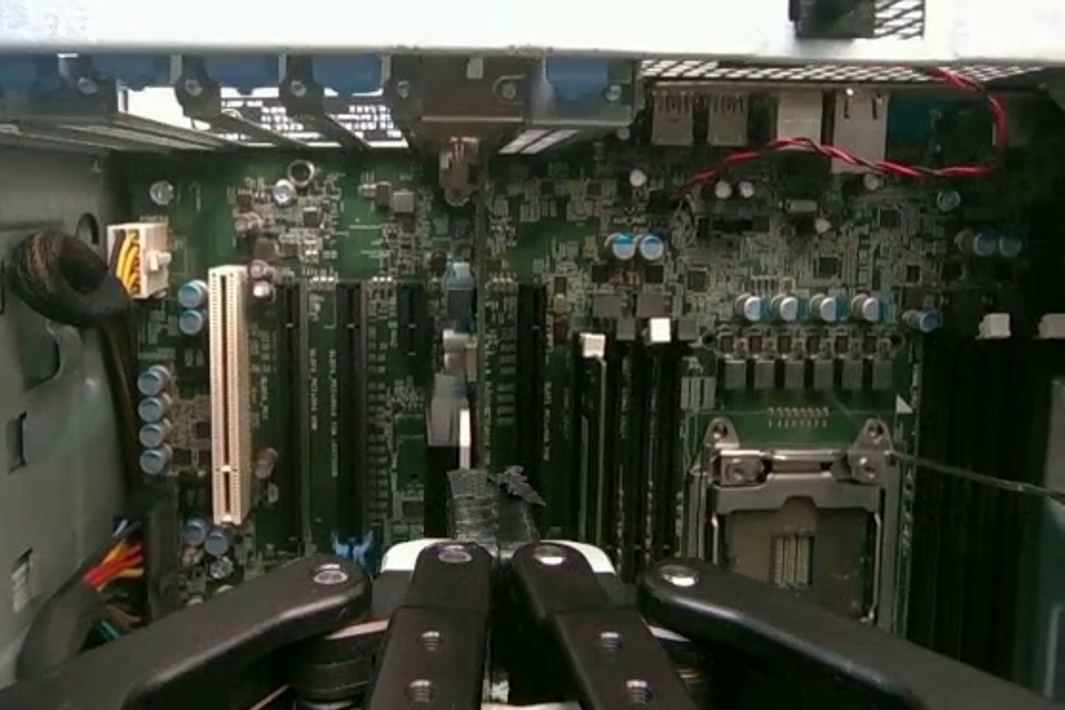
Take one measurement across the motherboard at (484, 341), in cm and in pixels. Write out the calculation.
Real size ~ 27.3 cm
Edge pixels: (141, 327), (921, 361)
Size in the image = sqrt((921 - 141)**2 + (361 - 327)**2) = 781 px
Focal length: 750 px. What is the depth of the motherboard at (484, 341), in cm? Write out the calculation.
Distance from the camera = focal length * real size / size in the image = 750 * 27.3 / 781 = 26.2 cm
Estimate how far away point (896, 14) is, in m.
0.107
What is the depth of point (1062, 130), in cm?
25.6
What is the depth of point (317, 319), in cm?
25.8
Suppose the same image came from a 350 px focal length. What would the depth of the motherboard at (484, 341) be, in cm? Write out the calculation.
Distance from the camera = focal length * real size / size in the image = 350 * 27.3 / 781 = 12.2 cm
